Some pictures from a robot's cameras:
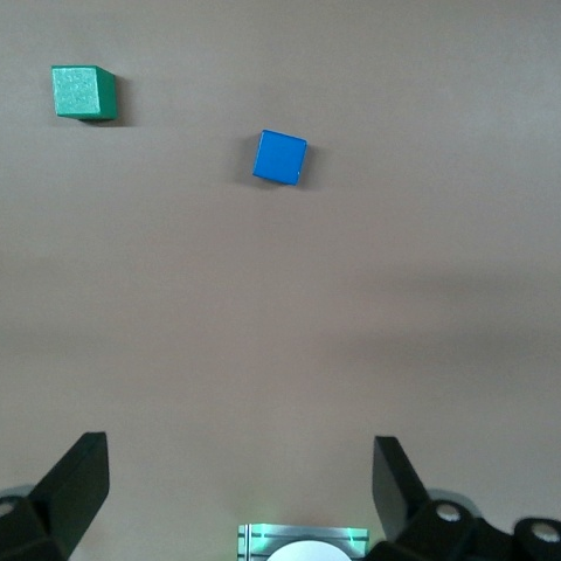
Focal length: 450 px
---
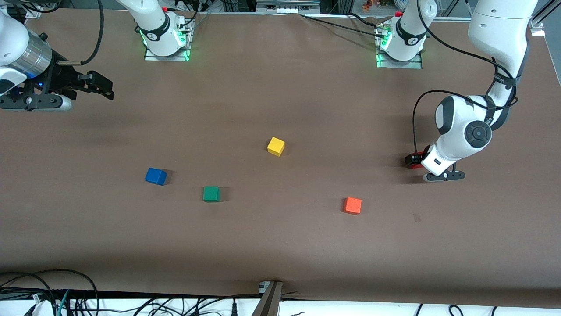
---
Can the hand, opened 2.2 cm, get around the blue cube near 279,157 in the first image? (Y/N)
N

